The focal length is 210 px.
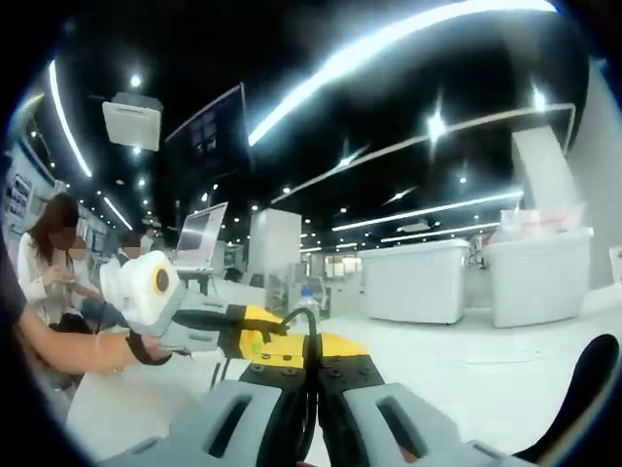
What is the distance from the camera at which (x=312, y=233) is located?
5581 millimetres

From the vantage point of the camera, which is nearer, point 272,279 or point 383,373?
point 383,373

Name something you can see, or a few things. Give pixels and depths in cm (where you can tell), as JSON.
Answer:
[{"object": "person", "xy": [53, 253]}, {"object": "small bottle", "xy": [306, 297], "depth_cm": 54.0}, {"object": "cable", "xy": [311, 379]}, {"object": "monitor", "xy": [199, 238], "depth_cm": 70.0}]

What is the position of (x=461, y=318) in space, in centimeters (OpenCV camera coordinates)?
(52.8, 31.6, 59.0)

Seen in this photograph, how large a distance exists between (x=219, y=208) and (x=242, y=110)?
37.6cm

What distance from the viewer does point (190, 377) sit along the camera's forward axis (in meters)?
0.221

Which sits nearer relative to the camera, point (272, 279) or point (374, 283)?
point (374, 283)

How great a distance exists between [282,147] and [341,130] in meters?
1.056

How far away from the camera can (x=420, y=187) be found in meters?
4.002

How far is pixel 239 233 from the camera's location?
214.63 inches

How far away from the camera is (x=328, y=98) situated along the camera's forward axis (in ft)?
7.231

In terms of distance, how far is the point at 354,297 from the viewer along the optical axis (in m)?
2.840

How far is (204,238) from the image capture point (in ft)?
2.232

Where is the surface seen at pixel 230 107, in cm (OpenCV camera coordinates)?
(-33.0, -46.8, 60.4)

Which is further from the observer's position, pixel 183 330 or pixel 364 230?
pixel 364 230

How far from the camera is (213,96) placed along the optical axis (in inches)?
75.69

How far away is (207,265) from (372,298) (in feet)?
2.018

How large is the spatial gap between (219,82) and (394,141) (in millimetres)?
2593
